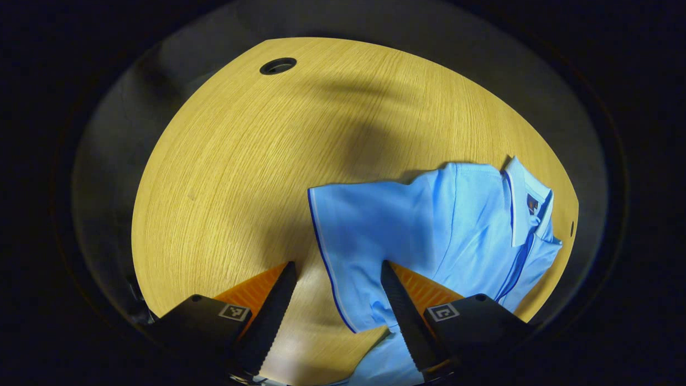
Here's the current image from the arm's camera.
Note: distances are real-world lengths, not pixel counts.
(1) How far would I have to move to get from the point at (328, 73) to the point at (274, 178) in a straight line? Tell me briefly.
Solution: Around 17.4 centimeters, point to point.
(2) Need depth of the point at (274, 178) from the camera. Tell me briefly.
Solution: About 15.6 centimeters.
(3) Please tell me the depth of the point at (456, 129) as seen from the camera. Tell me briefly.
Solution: Around 17.5 centimeters.
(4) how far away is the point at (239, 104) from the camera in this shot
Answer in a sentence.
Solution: It's roughly 17.1 centimeters from the lens.
